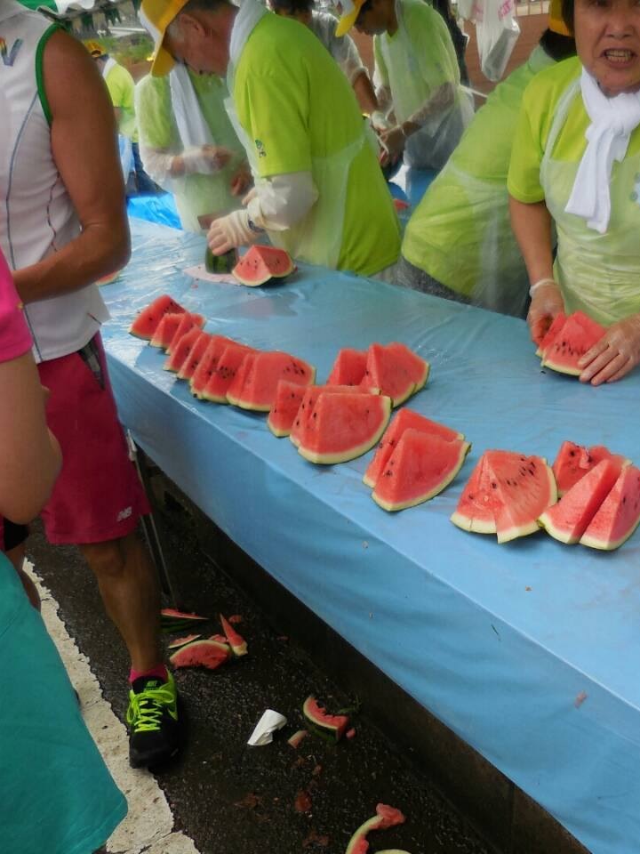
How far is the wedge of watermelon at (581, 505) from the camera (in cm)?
152.1
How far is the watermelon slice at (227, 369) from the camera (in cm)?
235.2
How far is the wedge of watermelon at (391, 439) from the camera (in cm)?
189.3
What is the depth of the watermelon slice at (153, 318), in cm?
288.1
